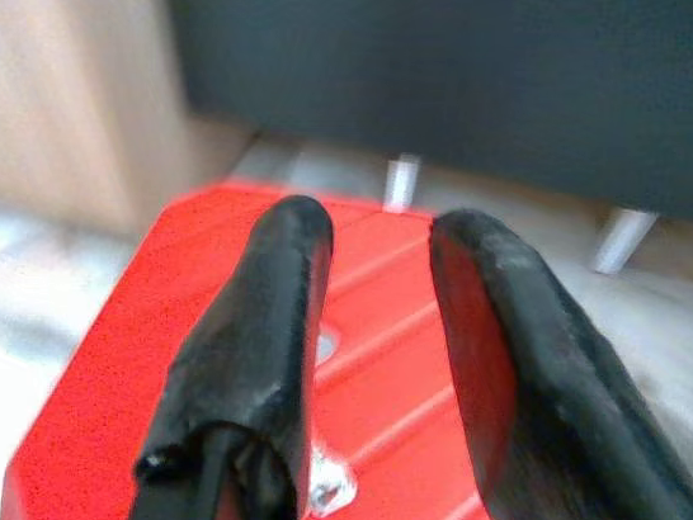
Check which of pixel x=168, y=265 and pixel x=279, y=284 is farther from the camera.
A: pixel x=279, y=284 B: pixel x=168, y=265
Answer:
B
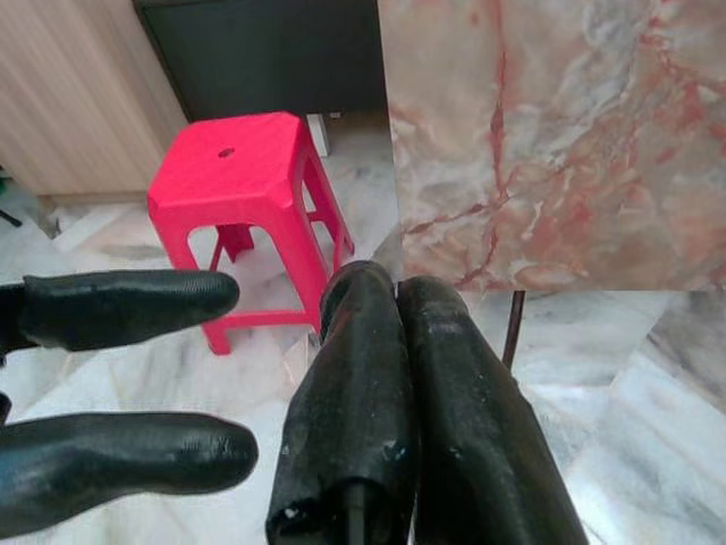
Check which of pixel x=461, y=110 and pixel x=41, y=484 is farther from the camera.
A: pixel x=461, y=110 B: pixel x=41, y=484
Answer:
A
